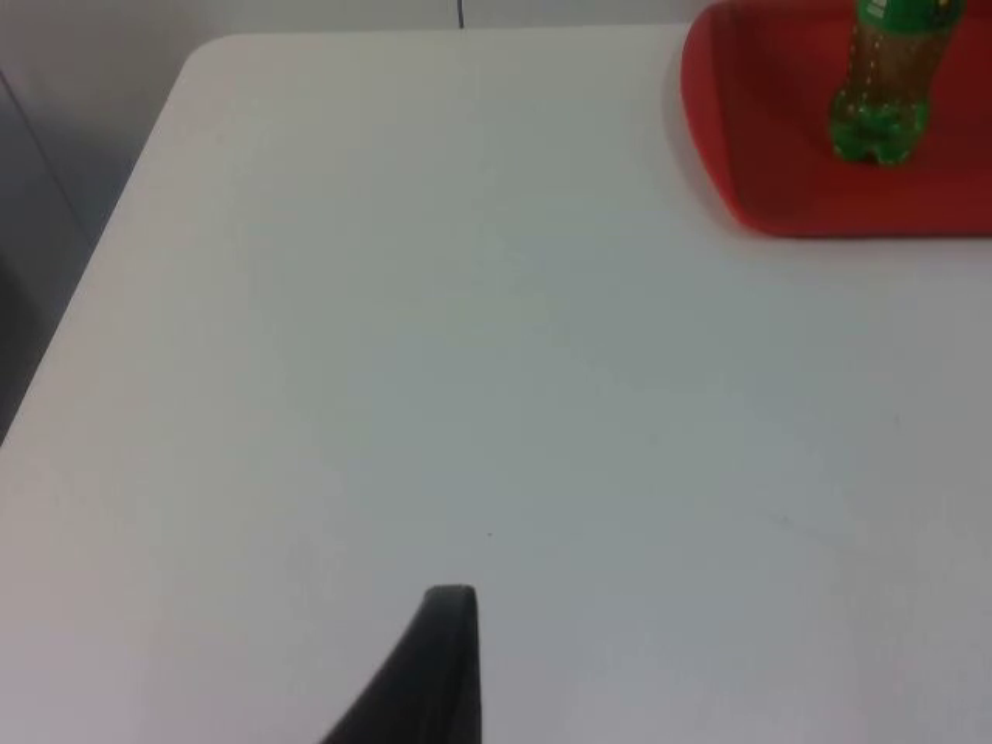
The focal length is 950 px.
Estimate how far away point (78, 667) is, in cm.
42.2
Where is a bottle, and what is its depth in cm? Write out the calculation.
Pixel: (887, 93)
Edge pixels: (847, 66), (930, 86)
Apparent size = √((930 - 847)² + (86 - 66)²) = 85 px
Real size ≈ 5.0 cm
Depth = focal length · real size / apparent size = 950 · 5.0 / 85 = 55.9 cm
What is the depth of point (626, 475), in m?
0.471
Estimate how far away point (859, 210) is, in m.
0.581
